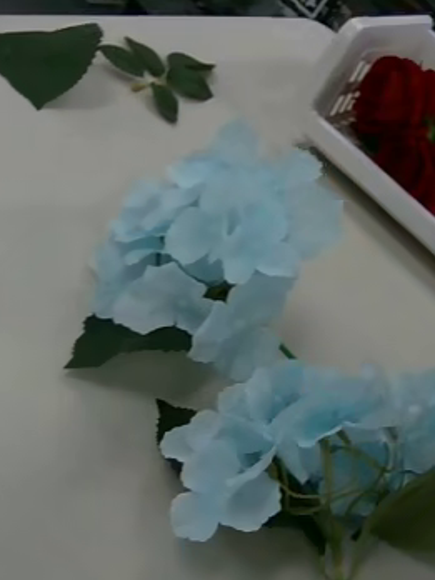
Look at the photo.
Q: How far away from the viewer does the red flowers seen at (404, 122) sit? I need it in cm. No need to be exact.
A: 67 centimeters
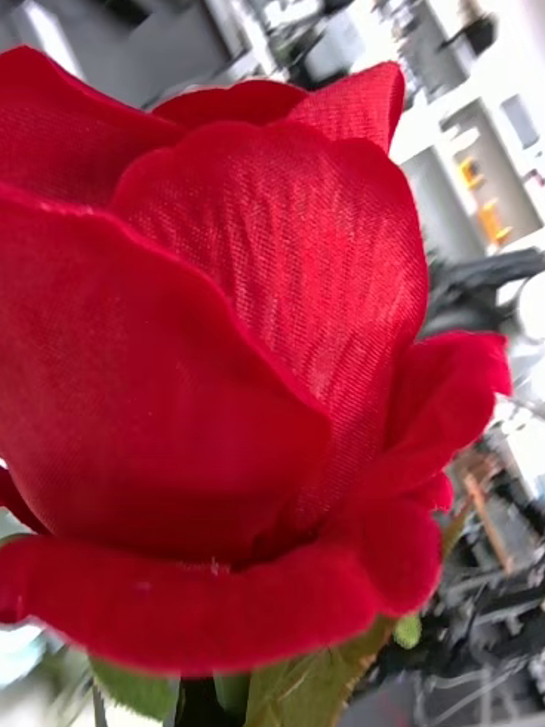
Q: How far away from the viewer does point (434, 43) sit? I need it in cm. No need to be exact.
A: 523 centimeters
